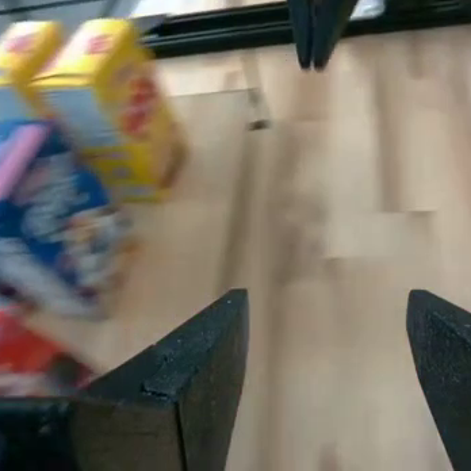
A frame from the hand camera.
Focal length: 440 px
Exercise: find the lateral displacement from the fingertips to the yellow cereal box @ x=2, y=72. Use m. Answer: Left 0.202m.
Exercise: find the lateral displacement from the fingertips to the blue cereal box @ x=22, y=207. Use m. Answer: Left 0.153m.
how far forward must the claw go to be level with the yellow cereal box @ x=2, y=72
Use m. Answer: 0.210m.
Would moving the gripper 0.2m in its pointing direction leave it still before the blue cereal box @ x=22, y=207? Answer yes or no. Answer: No.
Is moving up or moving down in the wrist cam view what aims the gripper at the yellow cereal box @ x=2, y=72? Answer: Up.
